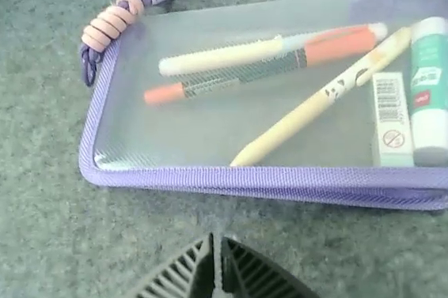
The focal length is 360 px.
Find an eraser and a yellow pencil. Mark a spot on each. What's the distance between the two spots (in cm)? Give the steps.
Eraser: at (391, 118), depth ≈ 18.4 cm
Yellow pencil: at (323, 96), depth ≈ 20.8 cm
Difference across the image ≈ 3.5 cm
Depth difference = 20.8 − 18.4 = 2.4 cm
Straight-line distance = √(difference across the image² + depth difference²) = √(3.5² + 2.4²) = 4.2 cm
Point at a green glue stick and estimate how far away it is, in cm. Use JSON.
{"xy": [430, 84], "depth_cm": 18.4}
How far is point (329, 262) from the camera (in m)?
0.174
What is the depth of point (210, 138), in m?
0.215
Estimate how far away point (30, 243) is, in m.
0.204
